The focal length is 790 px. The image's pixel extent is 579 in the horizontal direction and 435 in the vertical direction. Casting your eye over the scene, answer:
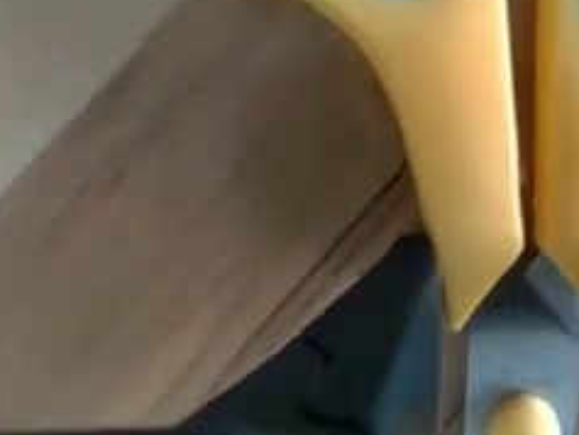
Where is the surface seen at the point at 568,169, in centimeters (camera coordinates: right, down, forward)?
(3.4, -0.6, 9.2)

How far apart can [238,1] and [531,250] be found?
4.9 centimetres

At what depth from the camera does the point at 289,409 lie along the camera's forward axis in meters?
0.063

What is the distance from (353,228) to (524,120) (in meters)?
0.027

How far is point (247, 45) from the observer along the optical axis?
0.336 ft

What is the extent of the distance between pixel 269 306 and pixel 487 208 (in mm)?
34

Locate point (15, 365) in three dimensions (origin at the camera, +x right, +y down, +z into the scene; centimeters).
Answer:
(-3.5, 1.9, 11.7)

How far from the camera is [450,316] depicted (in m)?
0.100

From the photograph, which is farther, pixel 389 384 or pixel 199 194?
pixel 199 194

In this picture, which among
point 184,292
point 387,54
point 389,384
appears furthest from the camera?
point 184,292

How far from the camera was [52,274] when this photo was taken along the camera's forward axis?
4.47 inches

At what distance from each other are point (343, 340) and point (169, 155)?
0.043 m

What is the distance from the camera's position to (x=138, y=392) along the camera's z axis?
117 mm

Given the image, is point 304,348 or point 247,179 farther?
point 247,179

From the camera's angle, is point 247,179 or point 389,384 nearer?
point 389,384

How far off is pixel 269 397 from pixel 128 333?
52 mm

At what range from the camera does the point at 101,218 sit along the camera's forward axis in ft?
0.363

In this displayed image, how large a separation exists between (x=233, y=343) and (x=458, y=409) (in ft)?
0.106

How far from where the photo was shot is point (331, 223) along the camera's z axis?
108 mm

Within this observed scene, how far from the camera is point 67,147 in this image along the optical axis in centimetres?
10.9

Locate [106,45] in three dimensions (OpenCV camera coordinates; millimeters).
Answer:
(-22, -22, 104)

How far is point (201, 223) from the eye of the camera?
4.31 inches

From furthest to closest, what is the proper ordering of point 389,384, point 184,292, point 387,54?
point 184,292 > point 387,54 > point 389,384
